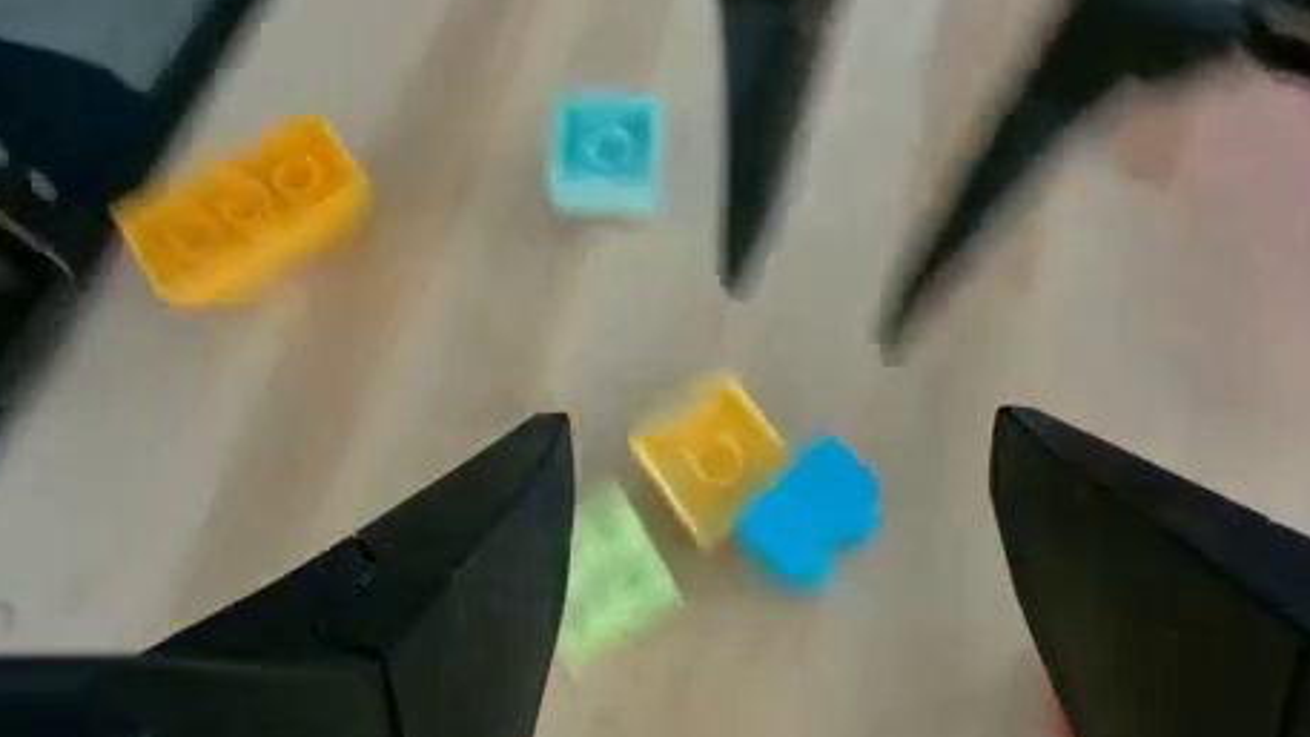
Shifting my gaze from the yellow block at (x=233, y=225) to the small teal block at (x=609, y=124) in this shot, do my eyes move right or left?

right

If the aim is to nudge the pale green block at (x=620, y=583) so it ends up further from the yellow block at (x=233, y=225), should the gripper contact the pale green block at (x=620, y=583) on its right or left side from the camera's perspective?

left

